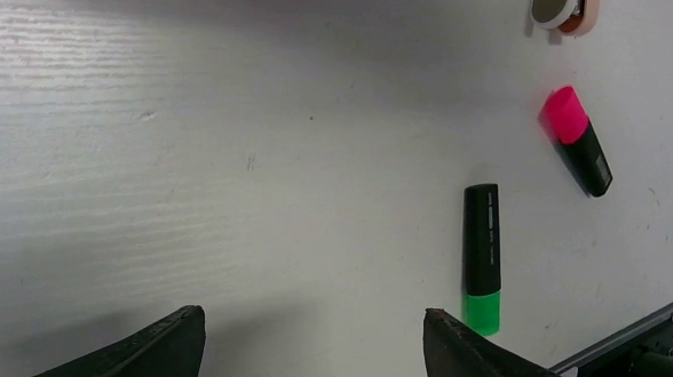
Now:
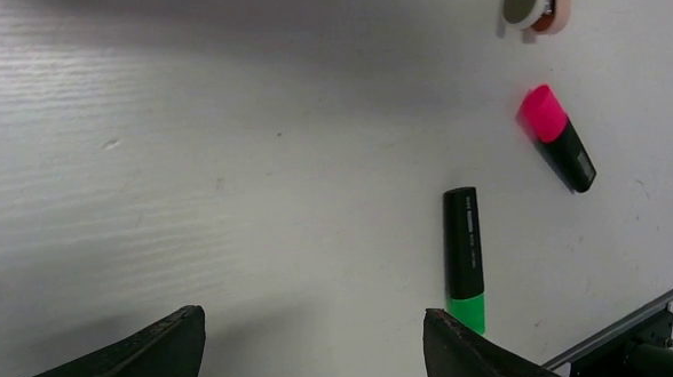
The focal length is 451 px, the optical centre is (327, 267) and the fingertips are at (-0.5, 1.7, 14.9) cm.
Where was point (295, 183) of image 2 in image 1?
[322, 170]
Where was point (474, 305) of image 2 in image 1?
[490, 303]
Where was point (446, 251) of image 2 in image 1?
[465, 246]
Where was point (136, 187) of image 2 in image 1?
[168, 162]
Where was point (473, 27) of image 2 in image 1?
[502, 24]
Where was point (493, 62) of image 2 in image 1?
[520, 61]
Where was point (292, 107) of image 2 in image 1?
[324, 92]
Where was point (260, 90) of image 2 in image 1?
[294, 72]
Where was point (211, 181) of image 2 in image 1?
[240, 161]
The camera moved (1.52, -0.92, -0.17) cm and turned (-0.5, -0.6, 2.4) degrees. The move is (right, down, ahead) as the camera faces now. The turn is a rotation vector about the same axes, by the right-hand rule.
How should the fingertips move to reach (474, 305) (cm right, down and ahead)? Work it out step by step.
Same point in image 1: (490, 303)
Lens distortion: small
Corrected for the turn = (490, 303) rotated by (0.5, 0.6, -2.4) degrees = (497, 292)
Parallax in x = 497 − 474 = 23 px
Pixels from centre = 497 − 327 = 170 px
Depth = (focal length × move right − pixels from centre × move ahead) / parallax = (451 × 1.52 − 170 × (-0.17)) / 23 = (685.52 − (-28.9)) / 23 = 714.42 / 23 = 31.1 cm
Right of the camera = (x − centre x) × depth / focal length = (474 − 327) × 31.1 / 451 = 10.1 cm
Down from the camera = (y − centre y) × depth / focal length = (305 − 267) × 31.1 / 451 = 2.6 cm
Offset = (right, down, depth) − fingertips = (10.1, 2.6, 31.1) − (-0.5, 1.7, 14.9) = (10.6, 0.9, 16.2) cm
Would closing now pinch that exact spot? no
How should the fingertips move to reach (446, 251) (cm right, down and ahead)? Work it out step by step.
Same point in image 1: (465, 246)
Lens distortion: small
Corrected for the turn = (465, 246) rotated by (0.5, 0.6, -2.4) degrees = (469, 236)
Parallax in x = 469 − 446 = 23 px
Pixels from centre = 469 − 327 = 142 px
Depth = (focal length × move right − pixels from centre × move ahead) / parallax = (451 × 1.52 − 142 × (-0.17)) / 23 = (685.52 − (-24.14)) / 23 = 709.66 / 23 = 30.9 cm
Right of the camera = (x − centre x) × depth / focal length = (446 − 327) × 30.9 / 451 = 8.2 cm
Down from the camera = (y − centre y) × depth / focal length = (251 − 267) × 30.9 / 451 = -1.1 cm
Offset = (right, down, depth) − fingertips = (8.2, -1.1, 30.9) − (-0.5, 1.7, 14.9) = (8.7, -2.8, 16.0) cm
Would closing now pinch that exact spot? no
